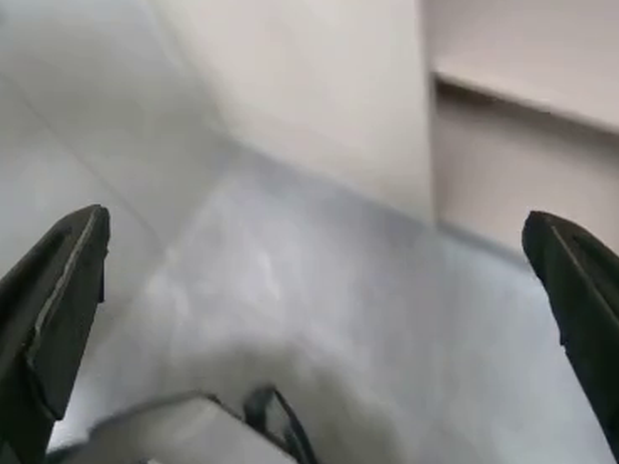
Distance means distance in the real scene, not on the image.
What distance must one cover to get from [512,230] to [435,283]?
0.196m

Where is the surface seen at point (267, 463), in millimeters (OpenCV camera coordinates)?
(-47, 255, 601)

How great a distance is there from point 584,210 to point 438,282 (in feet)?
0.823

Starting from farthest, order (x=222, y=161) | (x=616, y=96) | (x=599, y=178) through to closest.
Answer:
1. (x=222, y=161)
2. (x=599, y=178)
3. (x=616, y=96)

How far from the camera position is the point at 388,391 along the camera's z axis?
827 millimetres

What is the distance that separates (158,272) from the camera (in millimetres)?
1009

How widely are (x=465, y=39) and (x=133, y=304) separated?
28.65 inches

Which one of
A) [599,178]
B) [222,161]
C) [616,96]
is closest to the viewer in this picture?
[616,96]

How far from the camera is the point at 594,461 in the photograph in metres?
0.731

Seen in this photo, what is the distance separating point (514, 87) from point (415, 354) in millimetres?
461

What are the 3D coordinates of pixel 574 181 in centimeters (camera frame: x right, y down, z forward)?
(34.2, -6.5, 73.2)

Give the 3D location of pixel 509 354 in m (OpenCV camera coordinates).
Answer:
(0.289, 0.178, 0.814)

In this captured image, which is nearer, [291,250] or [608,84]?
[608,84]

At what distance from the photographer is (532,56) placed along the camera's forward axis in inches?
20.69

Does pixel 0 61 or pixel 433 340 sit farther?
pixel 433 340

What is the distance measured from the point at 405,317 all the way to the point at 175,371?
1.295 feet

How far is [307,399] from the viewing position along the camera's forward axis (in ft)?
2.776

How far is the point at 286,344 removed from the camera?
896 millimetres

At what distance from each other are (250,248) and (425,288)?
314 mm

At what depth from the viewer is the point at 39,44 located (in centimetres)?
58.7

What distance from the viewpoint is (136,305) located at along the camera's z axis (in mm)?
992

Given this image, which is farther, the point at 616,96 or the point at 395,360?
the point at 395,360

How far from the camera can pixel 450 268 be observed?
2.925 ft
